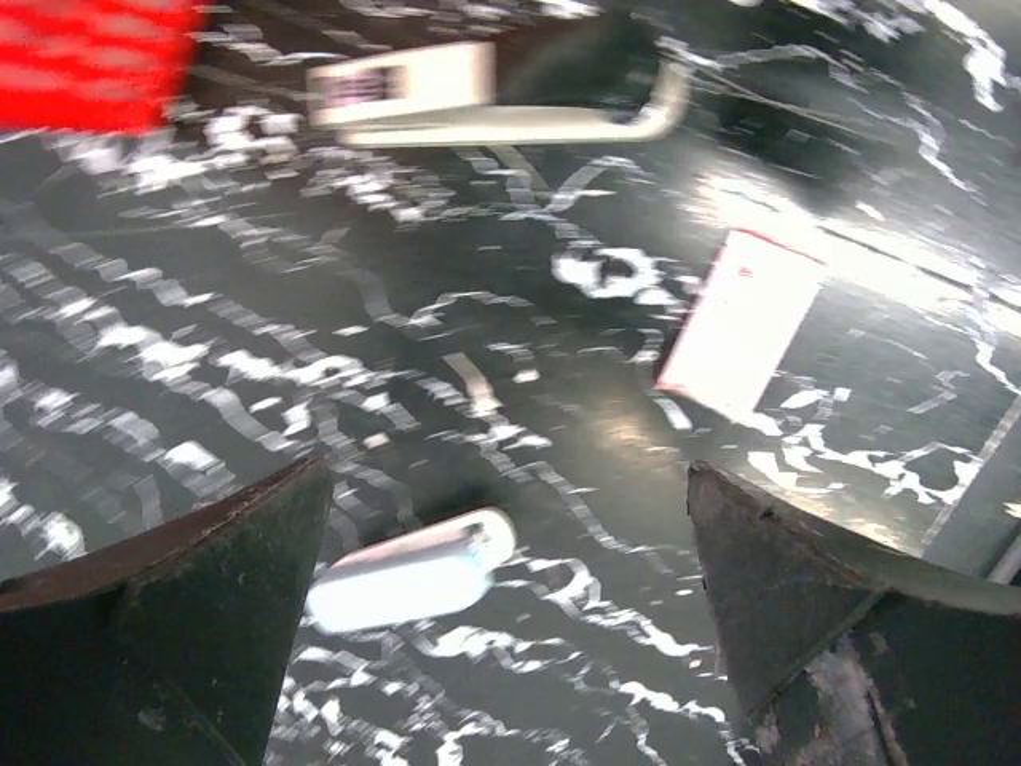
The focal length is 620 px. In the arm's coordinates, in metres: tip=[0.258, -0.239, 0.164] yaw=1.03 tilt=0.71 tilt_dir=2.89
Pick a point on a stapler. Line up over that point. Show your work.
Stapler: pixel (565, 80)
Spot straight below the gripper: (585, 369)
Offset right in the image ≈ -0.002 m
Offset up in the image ≈ 0.113 m
Image right, in the arm's axes = (cos(yaw), sin(yaw)) = (cos(1.03), sin(1.03)) = (0.515, 0.857)
Image up, in the arm's axes = (-sin(yaw), cos(yaw)) = (-0.857, 0.515)
Move = offset right × image right + offset up × image up = -0.002 × (0.515, 0.857) + 0.113 × (-0.857, 0.515) = (-0.098, 0.056) m
New position = tip + move = (0.258, -0.239) + (-0.098, 0.056) = (0.160, -0.183) m
Length of the move = √((-0.098)² + 0.056²) = 0.113 m
Lined up already (within 0.02 m)? 0.113 ≥ 0.02, so no
